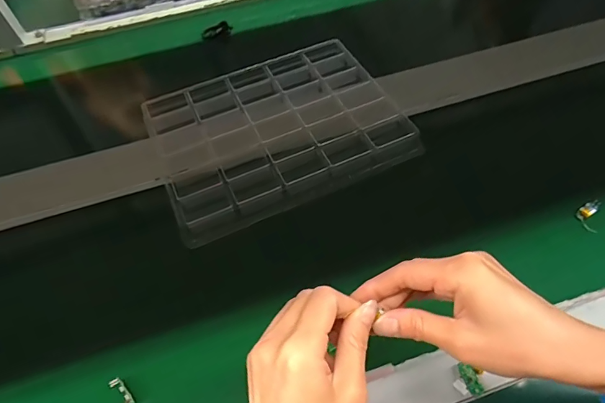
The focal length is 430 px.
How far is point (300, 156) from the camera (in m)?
0.53
